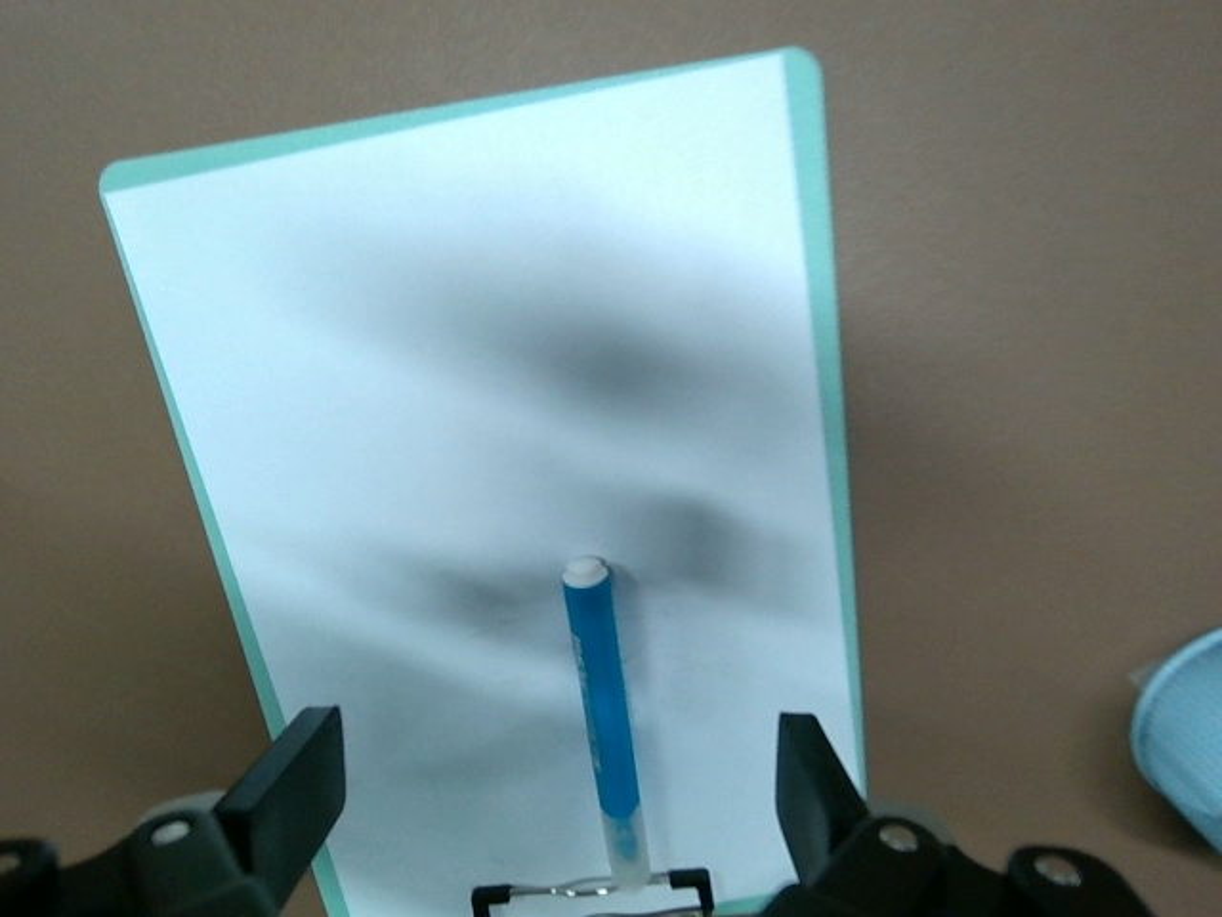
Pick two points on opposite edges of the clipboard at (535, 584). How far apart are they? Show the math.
True size ≈ 28.2 cm
Opposite edges: (455, 103), (584, 874)
Size in pixels = √((584 - 455)² + (874 - 103)²) = 782 px
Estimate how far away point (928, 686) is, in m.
0.27
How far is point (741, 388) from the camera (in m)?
0.24
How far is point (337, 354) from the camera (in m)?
0.24
